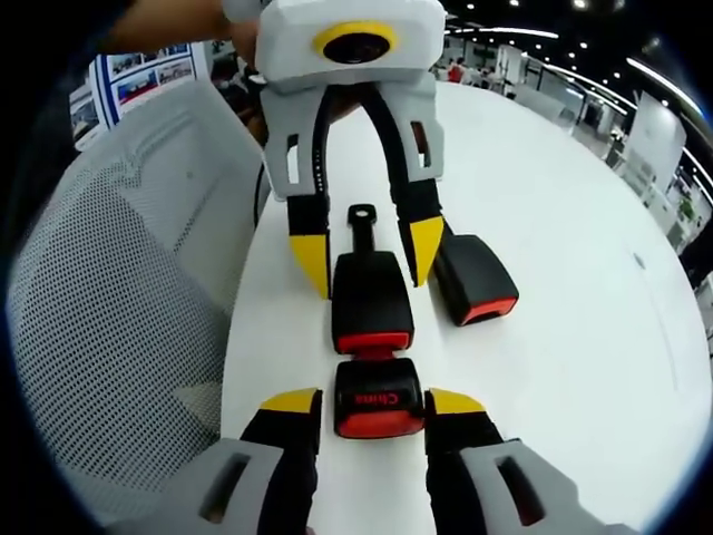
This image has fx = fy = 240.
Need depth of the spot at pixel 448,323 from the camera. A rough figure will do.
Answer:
Roughly 175 millimetres
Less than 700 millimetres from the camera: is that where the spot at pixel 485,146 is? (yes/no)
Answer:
Yes
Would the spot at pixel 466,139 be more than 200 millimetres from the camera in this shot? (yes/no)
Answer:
Yes
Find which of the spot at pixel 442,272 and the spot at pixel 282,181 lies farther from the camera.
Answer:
The spot at pixel 442,272
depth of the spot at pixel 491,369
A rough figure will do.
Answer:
Roughly 151 millimetres
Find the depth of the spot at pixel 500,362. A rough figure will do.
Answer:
Roughly 153 millimetres
